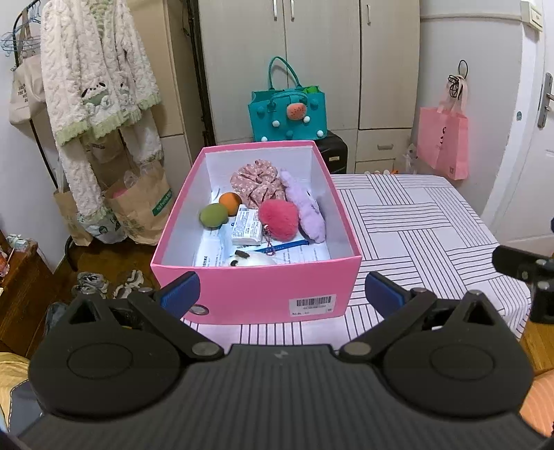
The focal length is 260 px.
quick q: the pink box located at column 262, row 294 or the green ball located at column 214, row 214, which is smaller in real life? the green ball
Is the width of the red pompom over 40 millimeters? yes
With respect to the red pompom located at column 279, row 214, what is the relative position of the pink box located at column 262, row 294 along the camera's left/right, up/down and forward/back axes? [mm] 17 millimeters left, 77 millimeters down, 117 millimeters back
